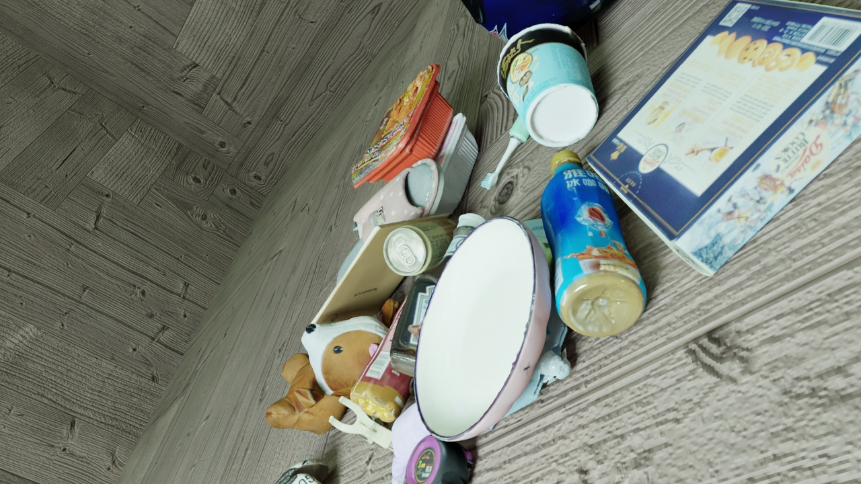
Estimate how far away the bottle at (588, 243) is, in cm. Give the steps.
Endpoints: (555, 154), (621, 333)
Actual size ≈ 16.3 cm
Apparent size = √((621 - 555)² + (333 - 154)²) = 191 px
Focal length ≈ 620 px
Distance = focal length · actual size / apparent size = 620 · 16.3 / 191 = 52.9 cm
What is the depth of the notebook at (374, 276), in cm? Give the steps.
Endpoints: (314, 323), (442, 215)
Actual size ≈ 22.1 cm
Apparent size = √((442 - 314)² + (323 - 215)²) = 167 px
Distance = focal length · actual size / apparent size = 620 · 22.1 / 167 = 82.0 cm
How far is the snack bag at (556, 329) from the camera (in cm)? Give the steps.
Endpoints: (538, 218), (520, 410)
Actual size ≈ 17.6 cm
Apparent size = √((538 - 520)² + (410 - 218)²) = 193 px
Distance = focal length · actual size / apparent size = 620 · 17.6 / 193 = 56.5 cm
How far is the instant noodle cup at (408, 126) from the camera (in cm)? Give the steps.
Endpoints: (432, 63), (357, 187)
Actual size ≈ 22.3 cm
Apparent size = √((432 - 357)² + (187 - 63)²) = 145 px
Distance = focal length · actual size / apparent size = 620 · 22.3 / 145 = 95.4 cm
